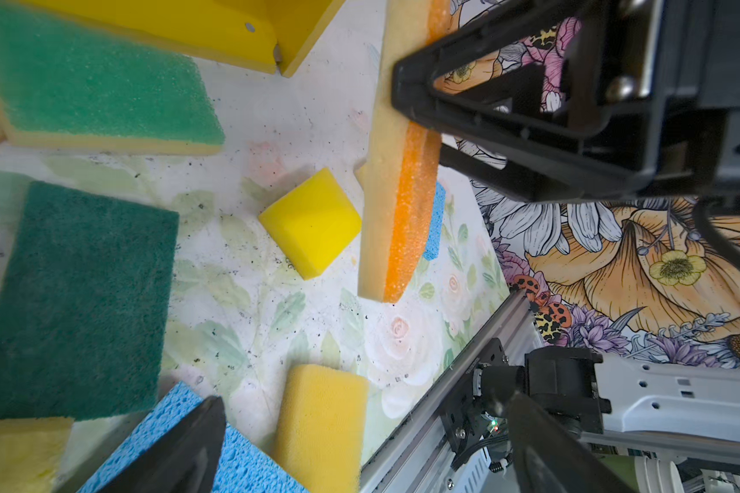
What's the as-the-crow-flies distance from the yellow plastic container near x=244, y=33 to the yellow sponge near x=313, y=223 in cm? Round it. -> approximately 19 cm
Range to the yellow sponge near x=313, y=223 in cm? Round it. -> approximately 27 cm
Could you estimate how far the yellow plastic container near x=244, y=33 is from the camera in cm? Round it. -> approximately 29 cm
